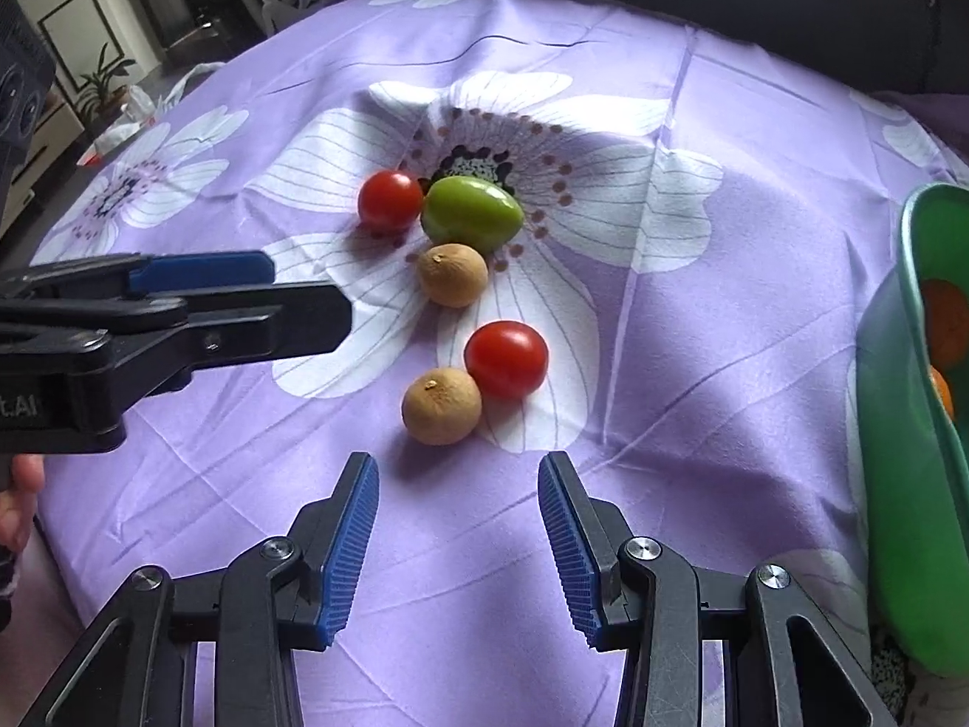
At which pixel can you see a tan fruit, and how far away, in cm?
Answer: column 442, row 406, 14.0 cm
